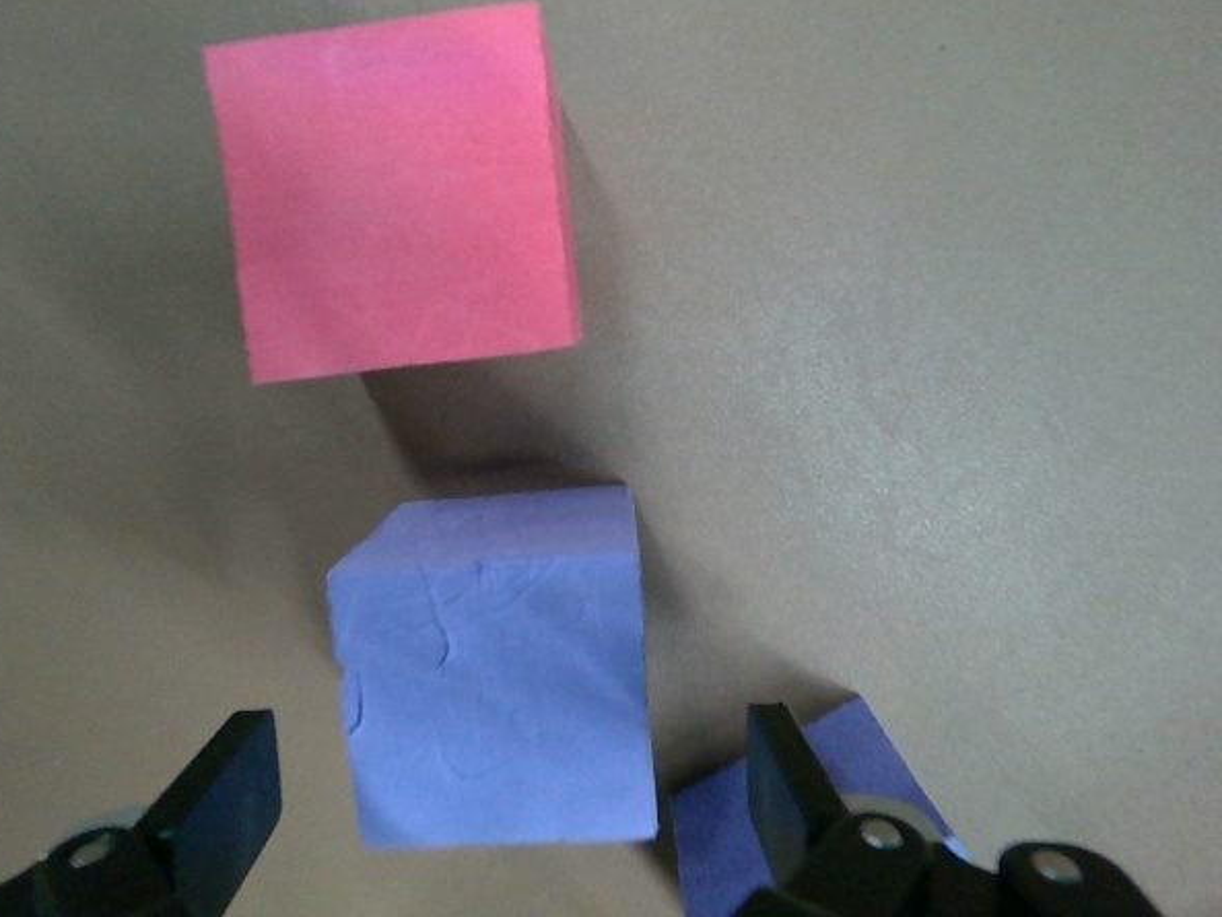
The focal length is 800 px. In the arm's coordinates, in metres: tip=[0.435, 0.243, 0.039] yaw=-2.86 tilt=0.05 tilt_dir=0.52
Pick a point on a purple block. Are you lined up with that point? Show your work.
Purple block: at (487, 613)
Spot straight below the gripper: (514, 715)
Gap right in the image ≈ -0.002 m
Gap up in the image ≈ 0.028 m
Image right, in the arm's axes = (cos(yaw), sin(yaw)) = (cos(-2.86), sin(-2.86)) = (-0.961, -0.278)
Image up, in the arm's axes = (-sin(yaw), cos(yaw)) = (0.278, -0.961)
Move = gap right × image right + gap up × image up = -0.002 × (-0.961, -0.278) + 0.028 × (0.278, -0.961) = (0.010, -0.026) m
New position = tip + move = (0.435, 0.243) + (0.010, -0.026) = (0.445, 0.217) m
Length of the move = √(0.010² + (-0.026)²) = 0.028 m
Lined up (within 0.02 m)? 0.028 ≥ 0.02, so no
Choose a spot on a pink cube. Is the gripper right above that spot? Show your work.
Pink cube: at (394, 165)
Spot straight below the gripper: (514, 715)
Gap right in the image ≈ -0.016 m
Gap up in the image ≈ 0.107 m
Image right, in the arm's axes = (cos(yaw), sin(yaw)) = (cos(-2.86), sin(-2.86)) = (-0.961, -0.278)
Image up, in the arm's axes = (-sin(yaw), cos(yaw)) = (0.278, -0.961)
Move = gap right × image right + gap up × image up = -0.016 × (-0.961, -0.278) + 0.107 × (0.278, -0.961) = (0.045, -0.098) m
New position = tip + move = (0.435, 0.243) + (0.045, -0.098) = (0.480, 0.145) m
Length of the move = √(0.045² + (-0.098)²) = 0.108 m
Lined up (within 0.02 m)? 0.108 ≥ 0.02, so no
